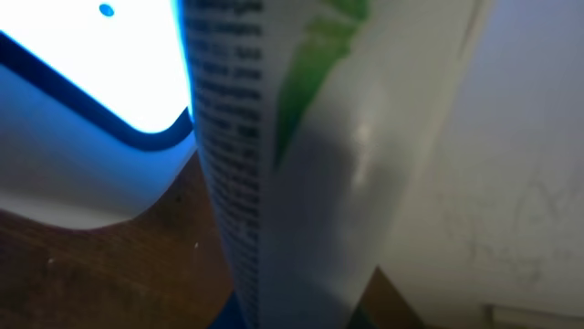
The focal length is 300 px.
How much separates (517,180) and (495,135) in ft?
0.181

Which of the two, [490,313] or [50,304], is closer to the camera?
[50,304]

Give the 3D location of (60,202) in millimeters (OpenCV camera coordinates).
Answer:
(-73, 12, 93)

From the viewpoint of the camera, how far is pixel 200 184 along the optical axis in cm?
19.2

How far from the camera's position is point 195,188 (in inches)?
7.43

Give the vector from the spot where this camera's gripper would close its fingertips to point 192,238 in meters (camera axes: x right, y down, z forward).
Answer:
(-0.060, 0.011, 0.088)

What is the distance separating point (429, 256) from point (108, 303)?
356 millimetres

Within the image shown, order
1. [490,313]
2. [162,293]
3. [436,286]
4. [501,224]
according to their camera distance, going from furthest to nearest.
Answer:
[490,313]
[436,286]
[501,224]
[162,293]

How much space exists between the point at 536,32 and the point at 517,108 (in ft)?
0.161

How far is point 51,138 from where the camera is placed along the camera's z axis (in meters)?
0.078

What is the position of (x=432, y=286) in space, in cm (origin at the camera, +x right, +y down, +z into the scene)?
(22.5, 19.3, 46.1)

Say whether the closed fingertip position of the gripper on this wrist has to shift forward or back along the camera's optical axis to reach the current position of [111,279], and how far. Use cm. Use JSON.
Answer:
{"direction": "forward", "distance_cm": 4.7}

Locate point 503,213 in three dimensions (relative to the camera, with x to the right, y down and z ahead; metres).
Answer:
(0.190, 0.044, 0.261)

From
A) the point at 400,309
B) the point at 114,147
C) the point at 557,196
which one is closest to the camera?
the point at 114,147

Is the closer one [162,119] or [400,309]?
[162,119]

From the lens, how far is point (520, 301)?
41.7 cm

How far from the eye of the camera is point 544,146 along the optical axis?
19.2 centimetres

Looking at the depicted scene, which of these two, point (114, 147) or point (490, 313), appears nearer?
point (114, 147)

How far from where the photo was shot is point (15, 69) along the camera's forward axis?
0.068 metres

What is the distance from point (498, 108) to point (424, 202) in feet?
0.403

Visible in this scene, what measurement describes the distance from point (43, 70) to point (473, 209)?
0.308 meters

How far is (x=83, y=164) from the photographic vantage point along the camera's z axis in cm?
8.6

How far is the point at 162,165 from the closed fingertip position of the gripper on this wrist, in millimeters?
56

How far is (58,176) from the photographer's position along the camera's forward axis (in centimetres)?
8.5

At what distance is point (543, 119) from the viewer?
17.6 centimetres

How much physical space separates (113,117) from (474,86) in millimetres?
185

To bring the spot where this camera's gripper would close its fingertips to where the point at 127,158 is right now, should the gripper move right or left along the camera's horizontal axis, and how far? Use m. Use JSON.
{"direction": "left", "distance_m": 0.051}
